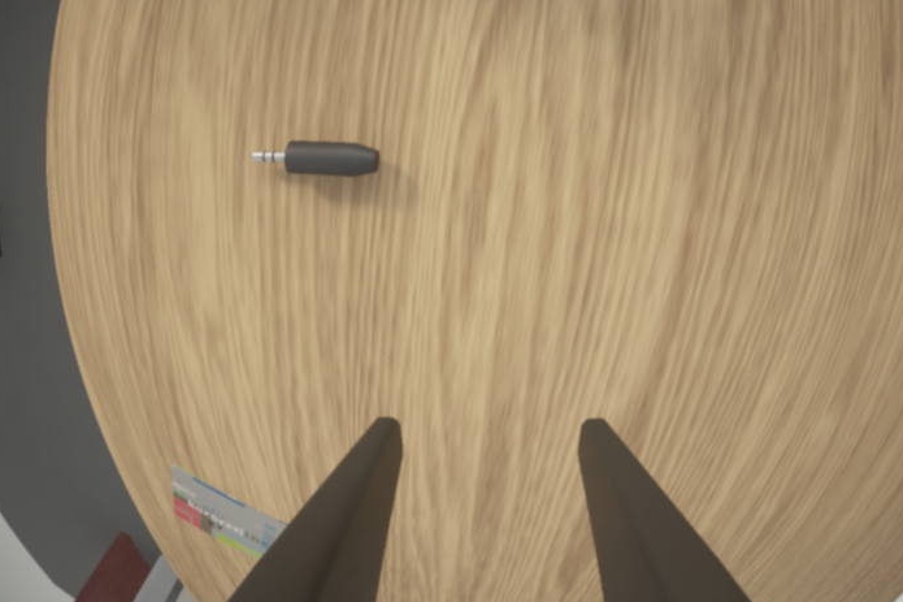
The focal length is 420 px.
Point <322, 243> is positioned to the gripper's left.
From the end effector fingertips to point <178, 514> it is 23.9 centimetres.
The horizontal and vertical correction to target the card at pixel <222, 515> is 15.0 centimetres left and 11.8 centimetres down.
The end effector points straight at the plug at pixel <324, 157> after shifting 4.8 centimetres left and 5.6 centimetres up.
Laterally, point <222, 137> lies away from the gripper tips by 9.1 centimetres left.
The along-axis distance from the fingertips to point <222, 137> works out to 5.8 centimetres.
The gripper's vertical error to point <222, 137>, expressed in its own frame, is 6.8 centimetres up.
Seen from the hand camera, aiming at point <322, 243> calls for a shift up.
